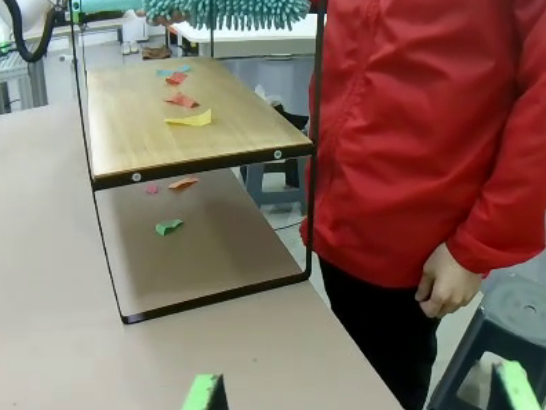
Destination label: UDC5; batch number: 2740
**Question:** Give me the direct distance from the black stool at pixel x=516, y=322 to the spot at pixel x=479, y=257. Measure in mm. Answer in JSON.
**Answer:** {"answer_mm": 716}

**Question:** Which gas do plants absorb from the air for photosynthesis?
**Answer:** Carbon dioxide

**Question:** Checking: how far is the spot at pixel x=479, y=257 from my camera right now? Measure in mm. Answer in JSON.
**Answer:** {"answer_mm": 528}

**Question:** The spot at pixel x=401, y=100 vs the black stool at pixel x=516, y=322: is the first one farther from the camera? Answer in JSON.
**Answer:** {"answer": false}

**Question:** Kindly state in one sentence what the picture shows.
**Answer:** The picture shows a small two-level shelf strewn with colourful scraps on a table, with a person in a red jacket standing next to it.

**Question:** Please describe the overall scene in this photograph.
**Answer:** A two-level shelf with a black frame stands on a light-coloured table, with small colourful scraps scattered on both levels. A person in a red jacket and black trousers stands beside the table, and a teal, fluffy-textured object is visible above the shelf. Stools and other furniture can be seen around the room.

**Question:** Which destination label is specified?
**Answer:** UDC5

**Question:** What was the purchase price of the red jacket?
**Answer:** The photo cannot tell.

**Question:** does the spot at pixel x=457, y=391 sit closer to the lens than the spot at pixel x=534, y=231 does
Answer in JSON.
**Answer:** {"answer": false}

